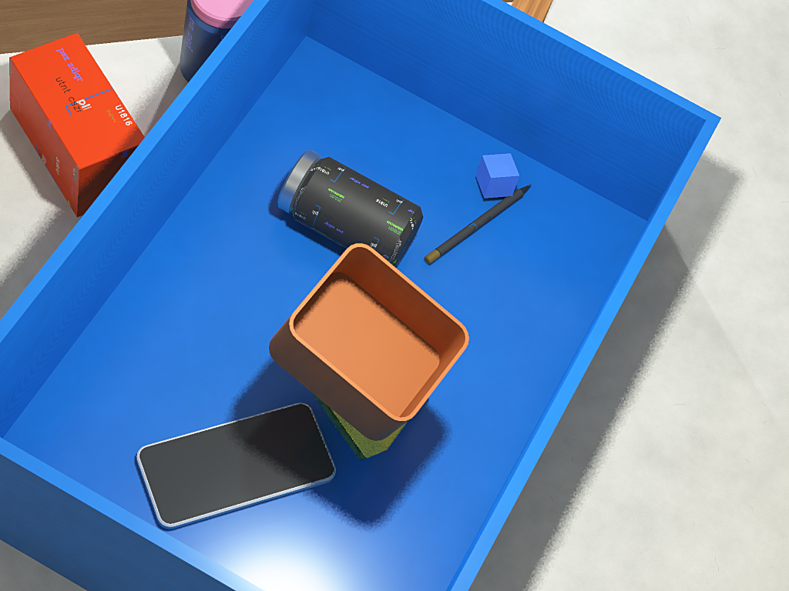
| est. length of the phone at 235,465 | 0.16 m. |
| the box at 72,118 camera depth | 1.48 m. |
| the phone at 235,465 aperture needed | 0.07 m. |
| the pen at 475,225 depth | 1.58 m. |
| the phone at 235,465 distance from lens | 1.41 m. |
